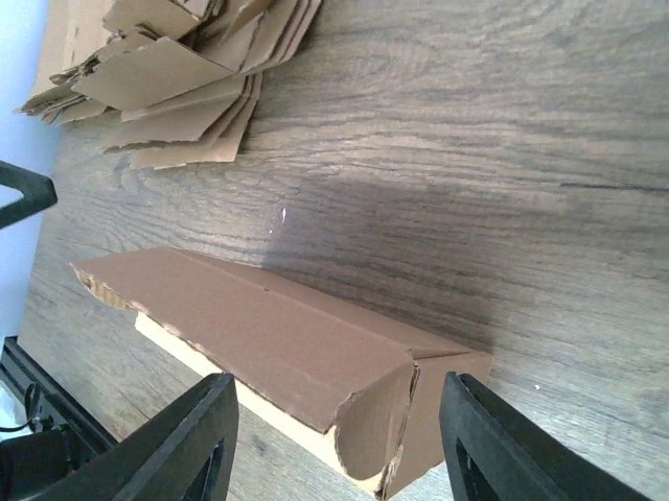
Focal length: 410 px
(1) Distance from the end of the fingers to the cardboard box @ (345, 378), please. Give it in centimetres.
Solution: 3.1 cm
